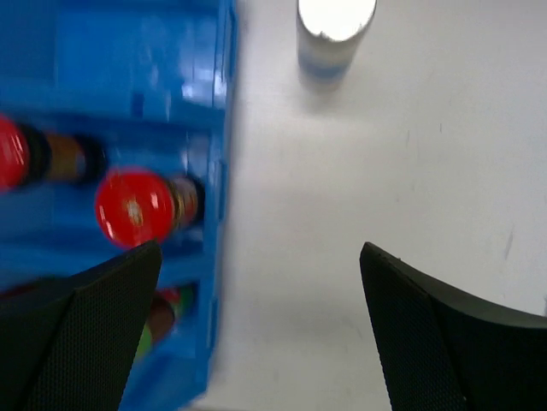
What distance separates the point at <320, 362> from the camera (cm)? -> The point at <320, 362> sits about 42.4 cm away.
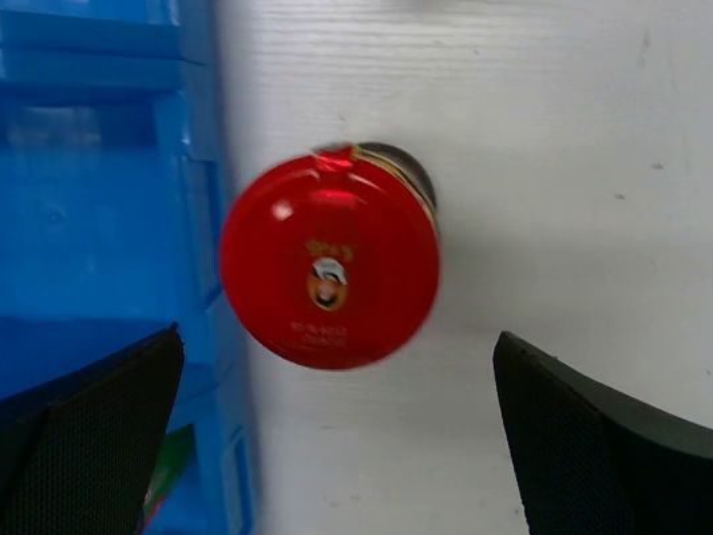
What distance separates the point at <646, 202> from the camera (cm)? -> The point at <646, 202> sits about 26.3 cm away.
